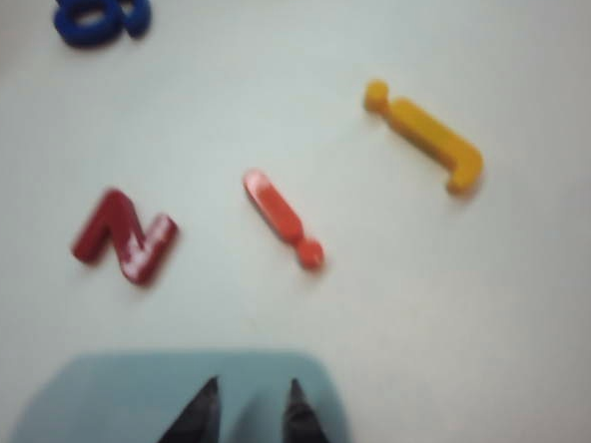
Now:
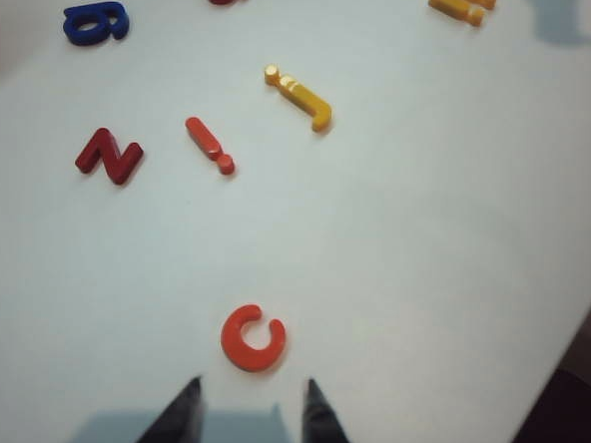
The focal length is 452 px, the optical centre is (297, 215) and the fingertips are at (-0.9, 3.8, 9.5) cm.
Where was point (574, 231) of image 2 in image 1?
out of view
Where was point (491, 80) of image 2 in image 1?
out of view
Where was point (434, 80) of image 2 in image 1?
out of view
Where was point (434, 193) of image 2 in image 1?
out of view
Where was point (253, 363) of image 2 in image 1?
out of view
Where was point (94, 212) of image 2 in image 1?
[101, 332]
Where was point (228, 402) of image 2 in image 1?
out of view
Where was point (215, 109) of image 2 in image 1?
[287, 155]
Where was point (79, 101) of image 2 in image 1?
[78, 139]
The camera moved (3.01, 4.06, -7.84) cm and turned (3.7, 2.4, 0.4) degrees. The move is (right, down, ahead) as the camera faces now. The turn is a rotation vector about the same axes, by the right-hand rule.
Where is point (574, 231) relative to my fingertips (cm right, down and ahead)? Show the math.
In image 1: out of view, so can't triangulate
Depth by eye ≈ 18.7 cm
Right of the camera = (x − centre x) × depth ÷ focal length = (574 − 297) × 18.7 ÷ 452 = 11.5 cm
Down from the camera = (y − centre y) × depth ÷ focal length = (231 − 215) × 18.7 ÷ 452 = 0.7 cm
From the fingertips = (right, down, depth) − fingertips = (11.5, 0.7, 18.7) − (-0.9, 3.8, 9.5) = (12.4, -3.1, 9.2) cm
Is that point where the fingertips would close? no
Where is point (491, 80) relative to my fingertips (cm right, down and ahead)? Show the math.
In image 1: out of view, so can't triangulate
Depth by eye ≈ 21.7 cm
Right of the camera = (x − centre x) × depth ÷ focal length = (491 − 297) × 21.7 ÷ 452 = 9.3 cm
Down from the camera = (y − centre y) × depth ÷ focal length = (80 − 215) × 21.7 ÷ 452 = -6.5 cm
From the fingertips = (right, down, depth) − fingertips = (9.3, -6.5, 21.7) − (-0.9, 3.8, 9.5) = (10.2, -10.3, 12.2) cm
Is that point where the fingertips would close? no
